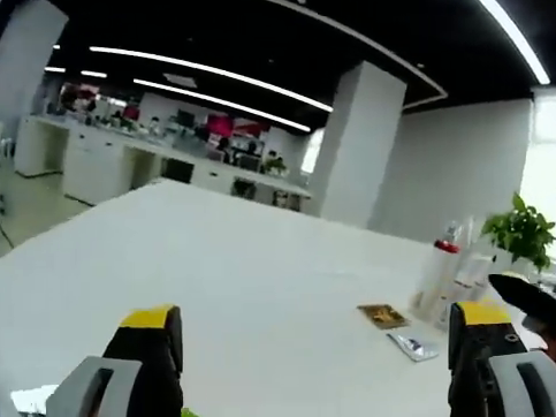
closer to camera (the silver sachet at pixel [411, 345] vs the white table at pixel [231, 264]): silver sachet
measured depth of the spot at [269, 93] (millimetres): 4756
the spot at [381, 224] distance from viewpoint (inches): 143.6
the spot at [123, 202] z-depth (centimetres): 48.3
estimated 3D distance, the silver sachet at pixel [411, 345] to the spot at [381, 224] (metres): 3.709
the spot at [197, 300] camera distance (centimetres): 25.9
